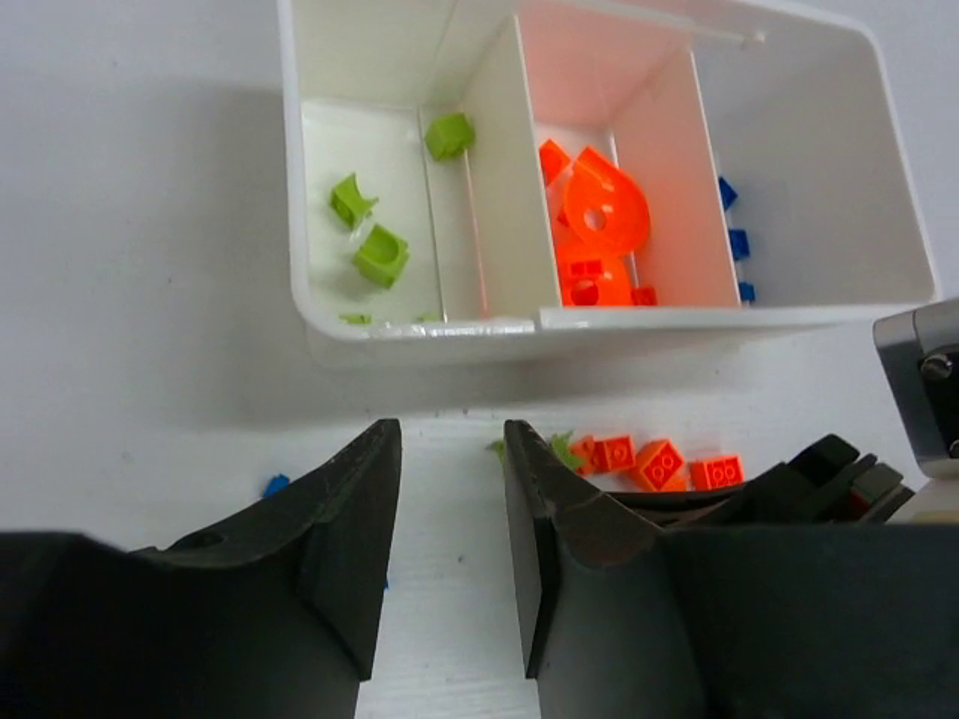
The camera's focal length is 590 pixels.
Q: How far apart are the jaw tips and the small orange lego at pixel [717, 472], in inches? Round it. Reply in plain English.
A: The gap from the gripper tips to the small orange lego at pixel [717, 472] is around 8 in.
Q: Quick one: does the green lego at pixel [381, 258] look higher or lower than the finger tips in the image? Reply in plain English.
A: The green lego at pixel [381, 258] is higher in the image.
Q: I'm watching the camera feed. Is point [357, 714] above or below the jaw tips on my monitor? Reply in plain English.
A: Point [357, 714] appears below the jaw tips in the image.
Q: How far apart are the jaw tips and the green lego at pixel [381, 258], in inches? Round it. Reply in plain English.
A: The gap from the gripper tips to the green lego at pixel [381, 258] is around 4 in.
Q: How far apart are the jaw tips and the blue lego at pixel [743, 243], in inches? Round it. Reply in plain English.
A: The gap from the gripper tips to the blue lego at pixel [743, 243] is around 10 in.
